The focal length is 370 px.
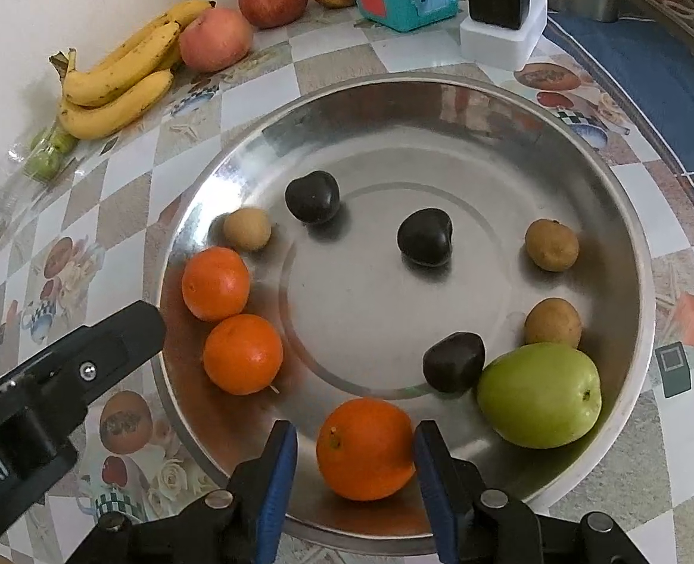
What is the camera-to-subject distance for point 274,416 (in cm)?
16.1

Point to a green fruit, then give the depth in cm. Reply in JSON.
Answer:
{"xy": [540, 395], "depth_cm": 10.0}

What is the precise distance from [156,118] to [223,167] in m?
0.19

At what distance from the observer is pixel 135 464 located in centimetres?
17.1

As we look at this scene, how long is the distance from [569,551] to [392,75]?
229 millimetres

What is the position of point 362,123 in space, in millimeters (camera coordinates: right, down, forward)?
(9, -96, 207)

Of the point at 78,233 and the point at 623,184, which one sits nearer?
the point at 623,184

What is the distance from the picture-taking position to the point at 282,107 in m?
0.20

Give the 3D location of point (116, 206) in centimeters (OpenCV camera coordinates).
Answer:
(-19.7, -7.3, 26.7)

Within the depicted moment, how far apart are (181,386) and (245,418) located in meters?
0.03

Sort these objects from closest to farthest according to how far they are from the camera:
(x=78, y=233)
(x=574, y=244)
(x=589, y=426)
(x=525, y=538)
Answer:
(x=525, y=538) → (x=589, y=426) → (x=574, y=244) → (x=78, y=233)

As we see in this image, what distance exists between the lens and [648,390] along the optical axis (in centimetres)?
12.2

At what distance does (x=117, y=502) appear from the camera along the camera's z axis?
0.16 metres

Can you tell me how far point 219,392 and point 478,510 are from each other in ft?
0.44

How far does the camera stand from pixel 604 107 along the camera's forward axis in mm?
190

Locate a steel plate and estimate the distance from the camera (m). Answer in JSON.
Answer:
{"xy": [609, 177], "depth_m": 0.134}

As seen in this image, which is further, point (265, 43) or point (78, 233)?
point (265, 43)

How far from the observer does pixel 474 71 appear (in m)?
0.23

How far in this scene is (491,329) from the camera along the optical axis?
0.15 metres
